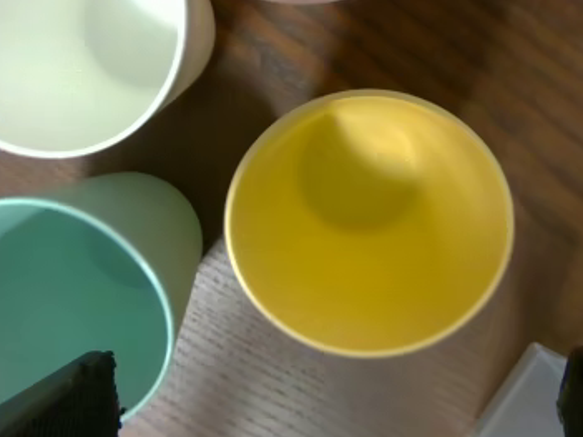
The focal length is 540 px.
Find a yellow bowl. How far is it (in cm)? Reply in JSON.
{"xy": [369, 226], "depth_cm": 22.9}
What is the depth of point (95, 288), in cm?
22.5
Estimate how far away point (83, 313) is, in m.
0.21
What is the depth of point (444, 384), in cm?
25.0
